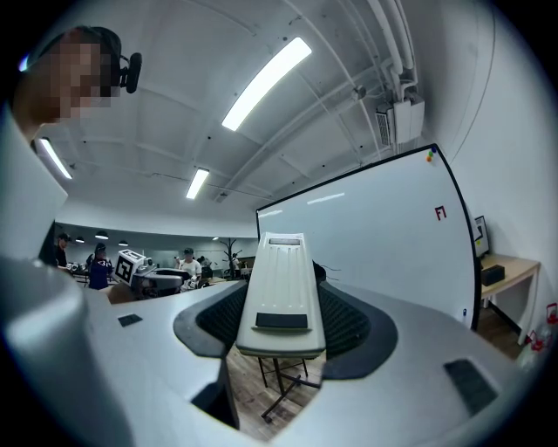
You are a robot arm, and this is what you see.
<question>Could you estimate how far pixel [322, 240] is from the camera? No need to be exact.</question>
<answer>Roughly 27 inches.</answer>
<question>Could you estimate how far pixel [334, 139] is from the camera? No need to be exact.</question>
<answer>Roughly 102 inches.</answer>
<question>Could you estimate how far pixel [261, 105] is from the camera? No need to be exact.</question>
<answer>Roughly 70 inches.</answer>
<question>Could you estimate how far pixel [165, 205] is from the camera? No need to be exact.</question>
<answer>Roughly 132 inches.</answer>
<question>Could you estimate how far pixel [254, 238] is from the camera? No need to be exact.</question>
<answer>Roughly 220 inches.</answer>
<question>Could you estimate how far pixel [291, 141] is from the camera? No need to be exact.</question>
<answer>Roughly 95 inches.</answer>
